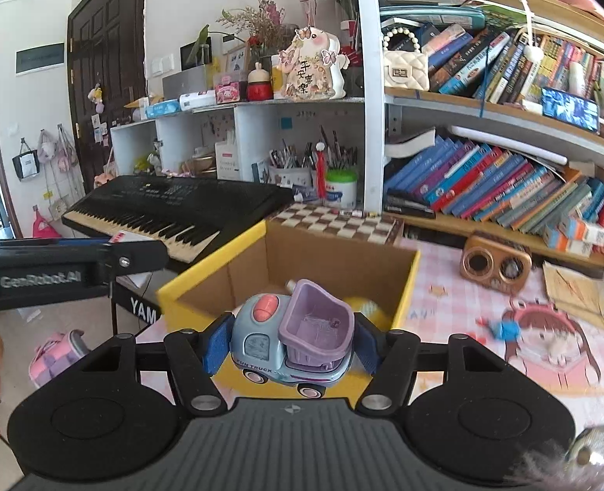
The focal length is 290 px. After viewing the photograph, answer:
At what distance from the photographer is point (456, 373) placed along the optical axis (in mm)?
63

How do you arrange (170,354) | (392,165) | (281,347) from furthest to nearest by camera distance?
1. (392,165)
2. (281,347)
3. (170,354)

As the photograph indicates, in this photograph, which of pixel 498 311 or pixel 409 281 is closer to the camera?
pixel 409 281

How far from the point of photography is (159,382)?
0.30m

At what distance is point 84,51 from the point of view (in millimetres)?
1278

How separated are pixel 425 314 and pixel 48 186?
2.55 meters

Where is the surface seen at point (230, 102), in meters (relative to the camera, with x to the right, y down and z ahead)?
(-0.208, -0.425, 0.772)

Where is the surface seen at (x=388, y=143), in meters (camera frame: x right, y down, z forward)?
(0.198, -0.233, 0.615)

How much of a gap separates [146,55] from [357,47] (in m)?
1.20

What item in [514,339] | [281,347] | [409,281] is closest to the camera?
[281,347]

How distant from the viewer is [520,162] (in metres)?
0.51

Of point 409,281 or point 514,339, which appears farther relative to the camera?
point 514,339

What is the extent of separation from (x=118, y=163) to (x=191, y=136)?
16.65 inches

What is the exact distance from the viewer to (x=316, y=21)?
2.243ft

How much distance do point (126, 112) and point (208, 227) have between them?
4.011ft

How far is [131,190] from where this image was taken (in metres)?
0.91

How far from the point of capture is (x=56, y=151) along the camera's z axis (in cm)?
158.2

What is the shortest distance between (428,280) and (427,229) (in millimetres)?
203

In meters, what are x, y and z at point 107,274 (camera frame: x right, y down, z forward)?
(-0.080, 0.012, 0.100)

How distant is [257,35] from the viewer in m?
0.70

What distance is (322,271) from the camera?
1.414 feet

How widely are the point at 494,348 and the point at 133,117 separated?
1.48m
